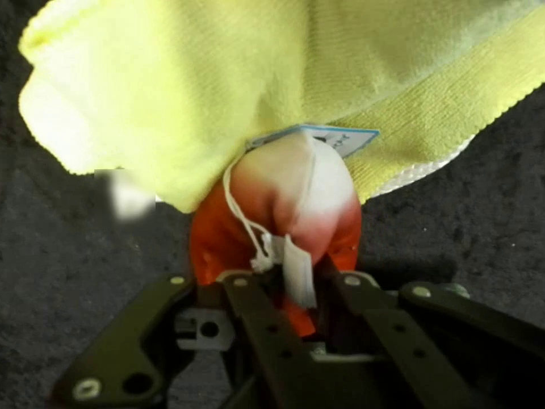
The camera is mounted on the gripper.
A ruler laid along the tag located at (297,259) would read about 2.0 centimeters.
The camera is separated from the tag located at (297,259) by 13.4 centimeters.
